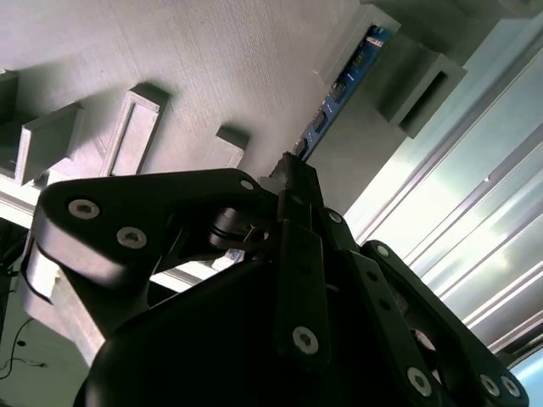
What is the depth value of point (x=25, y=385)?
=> Approximately 63.1 inches.
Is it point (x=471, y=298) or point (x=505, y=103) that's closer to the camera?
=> Point (x=505, y=103).
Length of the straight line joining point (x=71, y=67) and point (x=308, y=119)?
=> Approximately 4.8 inches.
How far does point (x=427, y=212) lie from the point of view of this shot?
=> Approximately 8.2 inches.
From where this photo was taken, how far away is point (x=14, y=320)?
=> Approximately 55.0 inches.
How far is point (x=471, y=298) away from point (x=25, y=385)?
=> Approximately 81.4 inches.
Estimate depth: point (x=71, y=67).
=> Approximately 6.6 inches.
